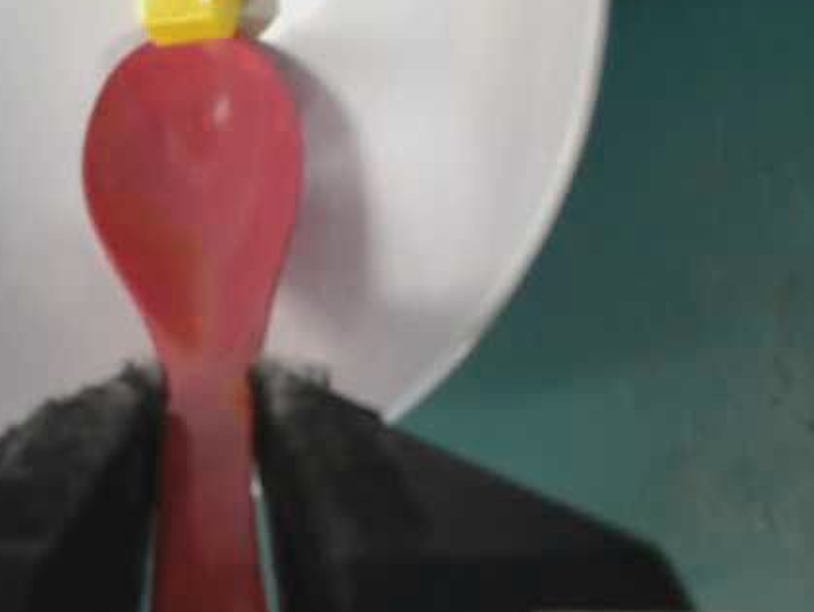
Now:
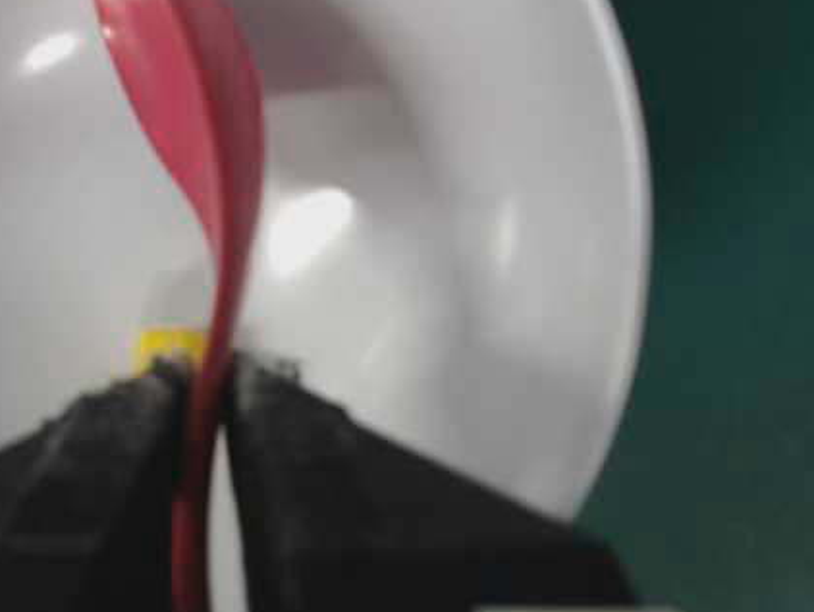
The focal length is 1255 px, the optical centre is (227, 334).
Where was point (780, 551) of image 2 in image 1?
[750, 292]
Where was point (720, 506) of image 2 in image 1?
[697, 249]
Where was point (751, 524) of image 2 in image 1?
[725, 266]
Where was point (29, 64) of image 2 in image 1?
out of view
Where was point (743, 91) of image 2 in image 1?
out of view
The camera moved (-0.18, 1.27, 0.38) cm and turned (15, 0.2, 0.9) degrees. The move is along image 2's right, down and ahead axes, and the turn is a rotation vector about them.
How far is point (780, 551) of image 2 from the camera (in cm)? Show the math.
Match in image 1: (750, 292)
Lens distortion: small
With the camera's turn undone = (750, 292) rotated by (-15, -0.2, -0.9) degrees = (760, 617)
Disparity in y = 617 − 551 = 66 px
Pixels from centre = 617 − 334 = 283 px
Depth = (focal length × move down − pixels from centre × move ahead) ÷ disparity = (1255 × 1.27 − 283 × 0.38) ÷ 66 = (1593.85 − 107.54) ÷ 66 = 1486.31 ÷ 66 = 22.5 cm
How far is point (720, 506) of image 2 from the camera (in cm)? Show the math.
Match in image 1: (697, 249)
Lens distortion: small
With the camera's turn undone = (697, 249) rotated by (-15, -0.2, -0.9) degrees = (701, 573)
Disparity in y = 573 − 506 = 67 px
Pixels from centre = 573 − 334 = 239 px
Depth = (focal length × move down − pixels from centre × move ahead) ÷ disparity = (1255 × 1.27 − 239 × 0.38) ÷ 67 = (1593.85 − 90.82) ÷ 67 = 1503.03 ÷ 67 = 22.4 cm
